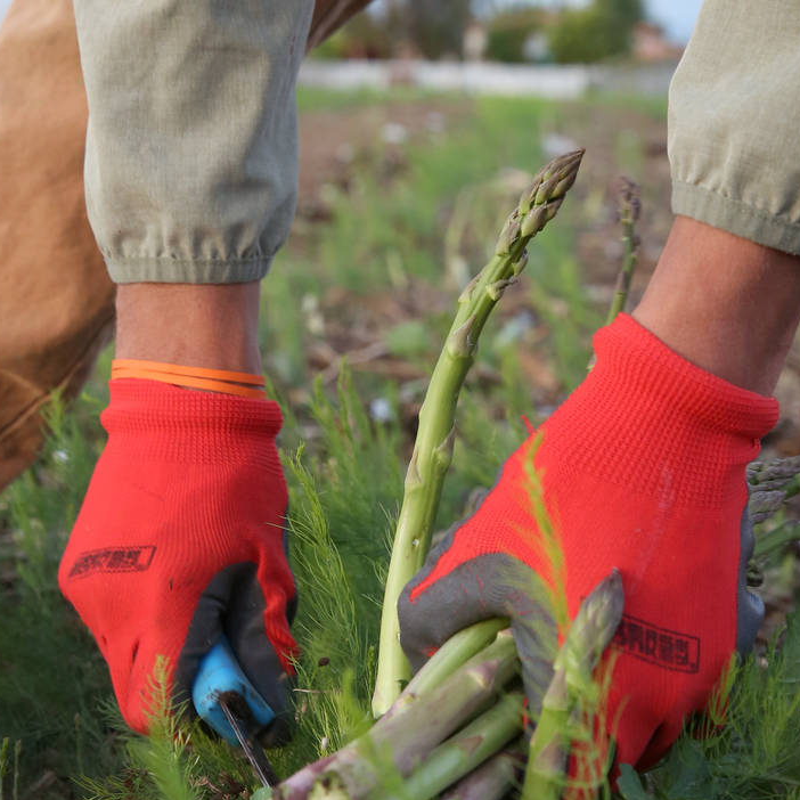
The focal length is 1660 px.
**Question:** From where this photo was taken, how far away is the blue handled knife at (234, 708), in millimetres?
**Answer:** around 806 millimetres

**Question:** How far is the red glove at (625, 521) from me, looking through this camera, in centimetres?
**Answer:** around 74.9 centimetres

